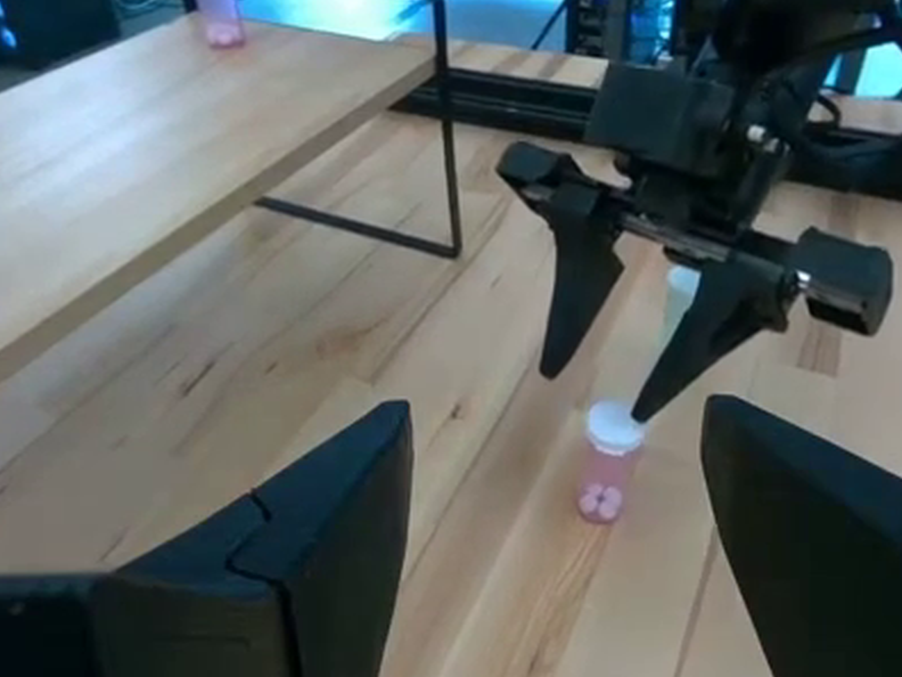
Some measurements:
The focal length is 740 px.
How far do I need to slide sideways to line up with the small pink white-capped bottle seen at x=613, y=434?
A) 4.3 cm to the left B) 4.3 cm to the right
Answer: B
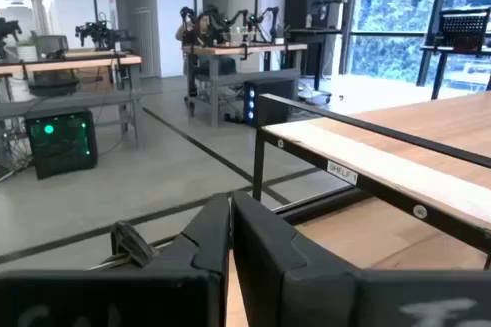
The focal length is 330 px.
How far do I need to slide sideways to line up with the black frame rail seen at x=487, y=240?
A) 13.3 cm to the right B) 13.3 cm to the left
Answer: A
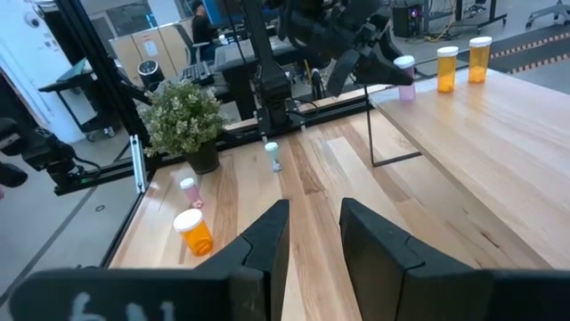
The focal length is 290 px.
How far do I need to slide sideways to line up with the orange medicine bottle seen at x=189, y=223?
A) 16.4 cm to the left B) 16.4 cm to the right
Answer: A
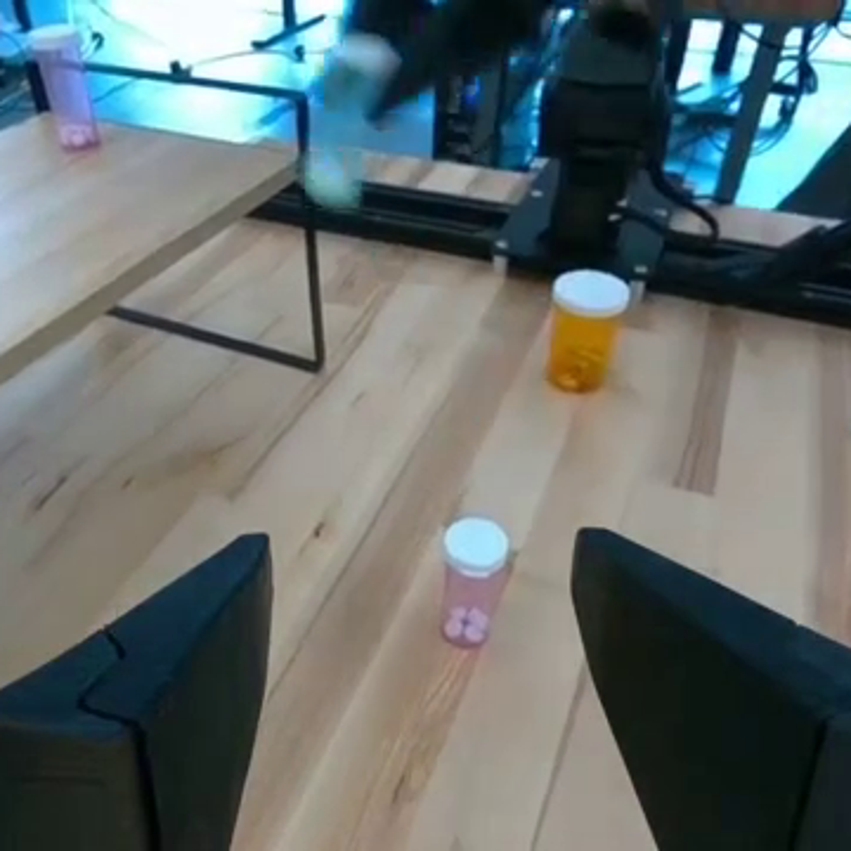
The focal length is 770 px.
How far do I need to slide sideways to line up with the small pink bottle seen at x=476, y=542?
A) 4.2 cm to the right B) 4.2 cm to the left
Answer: A
